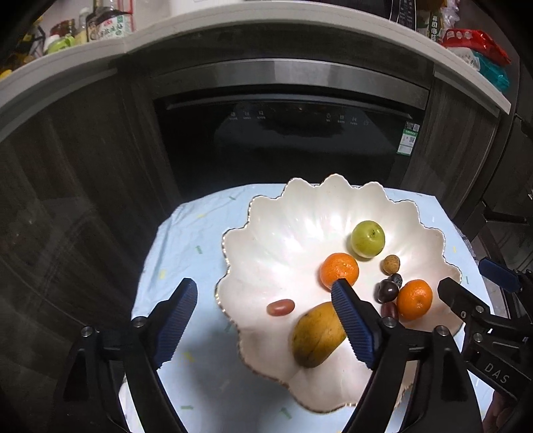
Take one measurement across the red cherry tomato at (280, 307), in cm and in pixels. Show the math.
Actual span ≈ 3.1 cm
Endpoints: (266, 311), (295, 305)
Span in the image = √((295 - 266)² + (311 - 305)²) = 30 px
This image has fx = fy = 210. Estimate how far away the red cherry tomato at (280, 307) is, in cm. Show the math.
Distance = focal length · actual span / span in the image = 210 · 3.1 / 30 = 21.7 cm
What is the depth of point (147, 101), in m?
0.32
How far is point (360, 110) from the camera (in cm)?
32.6
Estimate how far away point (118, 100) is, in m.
0.27
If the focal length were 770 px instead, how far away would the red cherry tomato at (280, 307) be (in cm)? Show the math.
Distance = focal length · actual span / span in the image = 770 · 3.1 / 30 = 79.6 cm
